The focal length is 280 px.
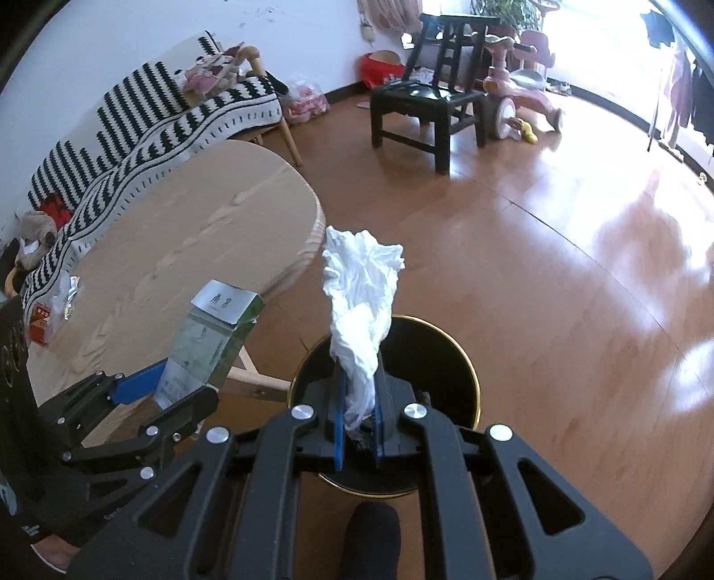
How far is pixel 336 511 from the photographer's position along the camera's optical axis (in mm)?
433

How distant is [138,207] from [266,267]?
1.532 ft

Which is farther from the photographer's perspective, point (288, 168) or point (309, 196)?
point (288, 168)

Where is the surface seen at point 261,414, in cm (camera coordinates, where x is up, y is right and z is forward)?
(-29.4, -23.2, 58.2)

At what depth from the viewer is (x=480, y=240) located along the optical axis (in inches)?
28.78

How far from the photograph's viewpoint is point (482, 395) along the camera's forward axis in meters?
0.509

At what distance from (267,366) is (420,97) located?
3.417ft

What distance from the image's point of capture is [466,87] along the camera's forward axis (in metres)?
0.791

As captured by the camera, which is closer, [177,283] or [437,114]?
[177,283]

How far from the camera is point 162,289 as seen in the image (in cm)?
23.8

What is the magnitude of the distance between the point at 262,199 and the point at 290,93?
163.0cm

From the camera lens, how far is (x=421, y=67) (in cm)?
166.8

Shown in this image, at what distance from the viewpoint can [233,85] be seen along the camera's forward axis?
0.813 meters

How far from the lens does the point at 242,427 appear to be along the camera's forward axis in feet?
1.864

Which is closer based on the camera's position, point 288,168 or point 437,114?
point 288,168

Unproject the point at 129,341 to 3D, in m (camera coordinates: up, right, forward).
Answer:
(-0.052, -0.240, 0.210)

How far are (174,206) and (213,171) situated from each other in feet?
0.281
